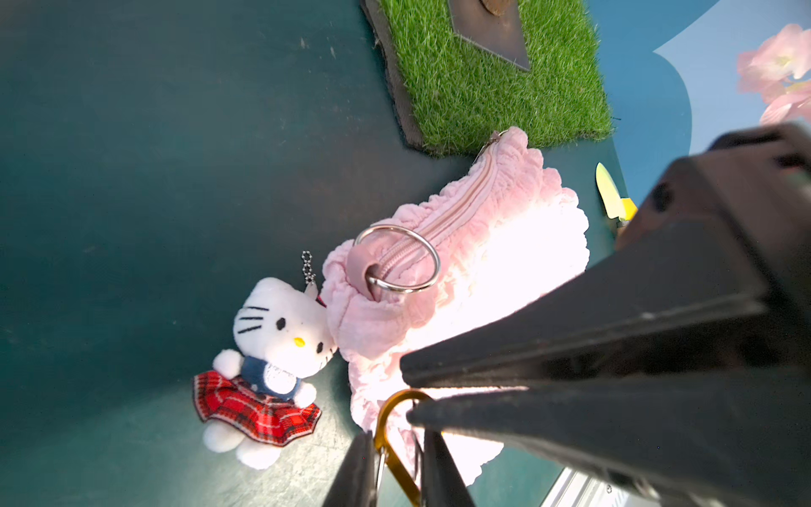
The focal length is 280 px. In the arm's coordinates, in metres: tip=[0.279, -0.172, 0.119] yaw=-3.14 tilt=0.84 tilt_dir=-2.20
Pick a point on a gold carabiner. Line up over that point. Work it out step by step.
Gold carabiner: at (401, 474)
Where the gripper would land: (311, 382)
Gap right in the image ~ 0.001 m
Gap up in the image ~ -0.013 m
Image right, in the arm's axes = (cos(yaw), sin(yaw)) = (cos(-3.14), sin(-3.14)) = (-1.000, -0.002)
Image up, in the arm's axes = (-sin(yaw), cos(yaw)) = (0.002, -1.000)
Move = gap right * image right + gap up * image up = 0.001 * (-1.000, -0.002) + (-0.013) * (0.002, -1.000) = (-0.001, 0.013) m
Goal = tip + move = (0.279, -0.172) + (-0.001, 0.013) = (0.278, -0.159) m
Distance to move = sqrt((-0.001)**2 + 0.013**2) = 0.013 m
Already lined up (within 0.02 m)? 0.013 < 0.02, so yes
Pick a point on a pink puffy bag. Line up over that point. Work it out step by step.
Pink puffy bag: at (480, 249)
Where the gripper would land: (311, 382)
Gap right in the image ~ 0.084 m
Gap up in the image ~ 0.078 m
Image right, in the arm's axes = (cos(yaw), sin(yaw)) = (cos(-3.14), sin(-3.14)) = (-1.000, -0.002)
Image up, in the arm's axes = (-sin(yaw), cos(yaw)) = (0.002, -1.000)
Move = gap right * image right + gap up * image up = 0.084 * (-1.000, -0.002) + 0.078 * (0.002, -1.000) = (-0.084, -0.078) m
Goal = tip + move = (0.279, -0.172) + (-0.084, -0.078) = (0.195, -0.250) m
Distance to move = sqrt((-0.084)**2 + (-0.078)**2) = 0.115 m
Already lined up (within 0.02 m)? 0.115 >= 0.02, so no
